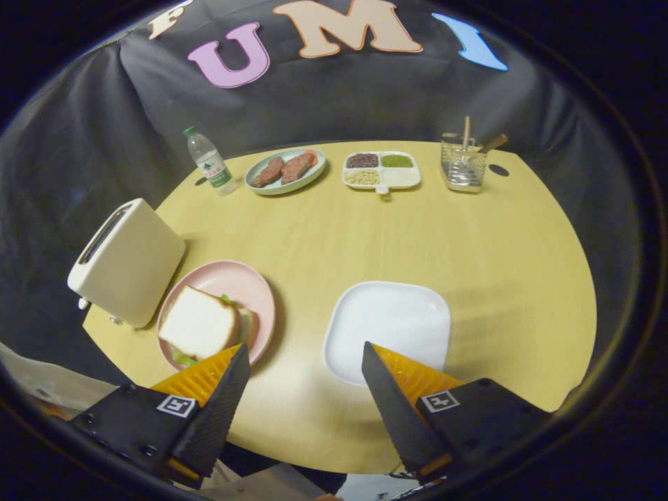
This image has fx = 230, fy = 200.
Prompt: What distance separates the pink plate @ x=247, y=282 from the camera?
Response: approx. 31.9cm

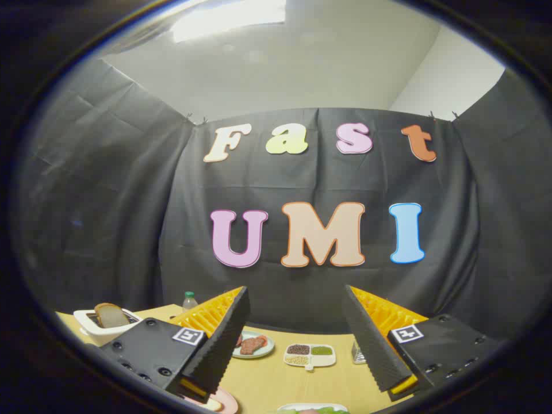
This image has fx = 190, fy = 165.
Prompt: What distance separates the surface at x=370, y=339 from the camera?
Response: approx. 6.3cm

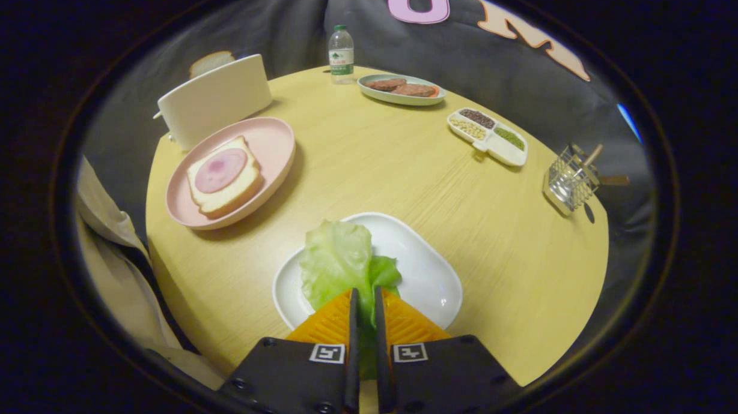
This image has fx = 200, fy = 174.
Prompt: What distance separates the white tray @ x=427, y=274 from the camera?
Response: approx. 16.8cm

